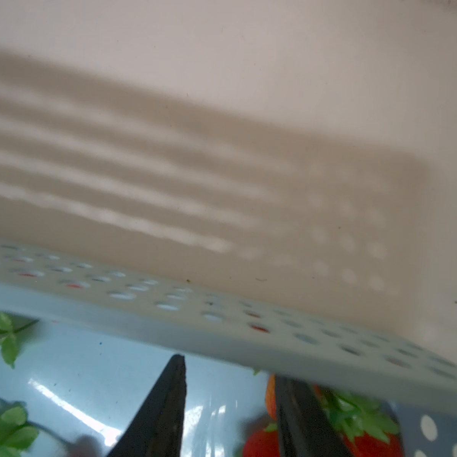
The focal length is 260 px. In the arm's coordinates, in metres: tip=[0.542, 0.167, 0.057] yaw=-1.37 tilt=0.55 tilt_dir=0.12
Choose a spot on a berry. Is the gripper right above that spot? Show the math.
Berry: at (262, 443)
Going straight down, the gripper lands at: (219, 335)
Gap right in the picture ≈ 0.021 m
Gap up in the picture ≈ -0.043 m
Picture right, in the arm's axes = (cos(yaw), sin(yaw)) = (cos(-1.37), sin(-1.37)) = (0.199, -0.980)
Picture up, in the arm's axes = (-sin(yaw), cos(yaw)) = (0.980, 0.199)
Move = gap right × picture right + gap up × picture up = 0.021 × (0.199, -0.980) + (-0.043) × (0.980, 0.199) = (-0.038, -0.029) m
Goal = tip + move = (0.542, 0.167) + (-0.038, -0.029) = (0.504, 0.138) m
Length of the move = √((-0.038)² + (-0.029)²) = 0.048 m
Lined up (within 0.02 m)? 0.048 ≥ 0.02, so no
